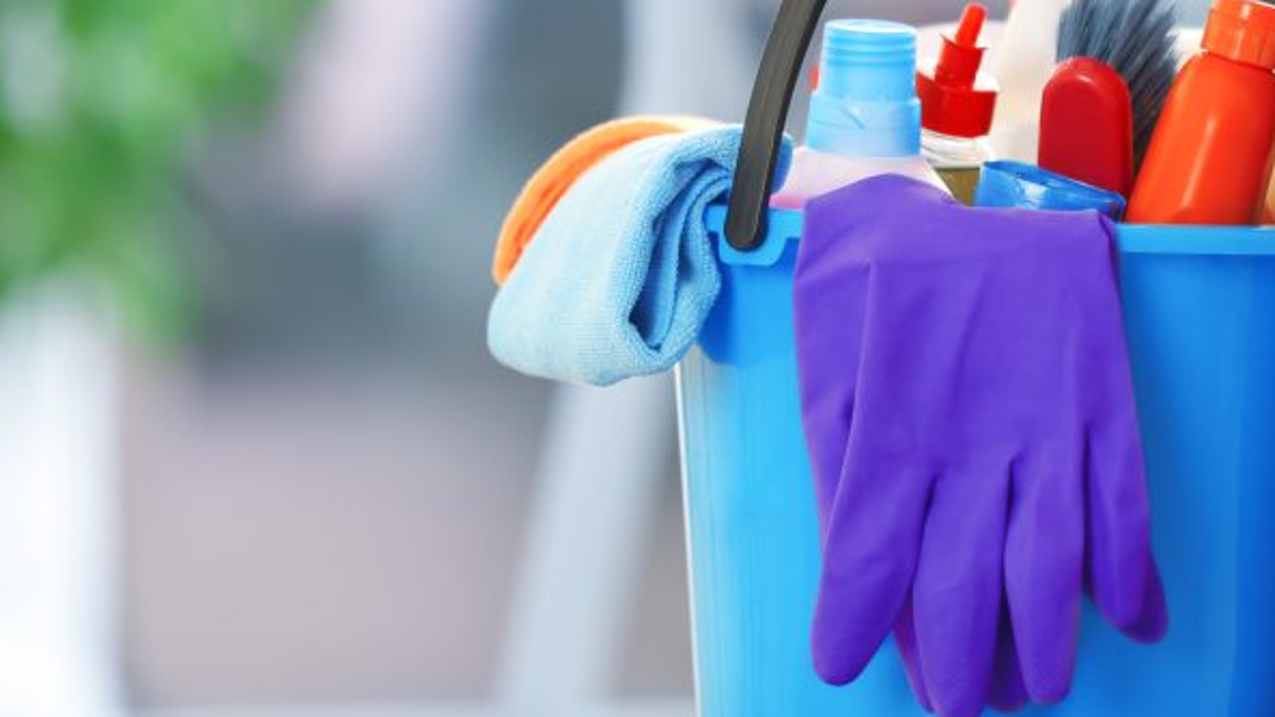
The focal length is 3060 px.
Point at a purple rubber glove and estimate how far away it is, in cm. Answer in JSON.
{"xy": [968, 440], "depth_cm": 122.1}
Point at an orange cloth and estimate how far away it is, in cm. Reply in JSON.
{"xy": [567, 175], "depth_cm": 137.0}
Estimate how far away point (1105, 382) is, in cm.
120.7
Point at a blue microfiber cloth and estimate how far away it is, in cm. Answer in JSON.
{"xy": [621, 263], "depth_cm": 126.0}
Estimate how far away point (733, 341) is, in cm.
129.3
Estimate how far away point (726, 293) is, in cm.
129.3
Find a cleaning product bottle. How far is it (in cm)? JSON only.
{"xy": [1220, 121], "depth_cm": 127.1}
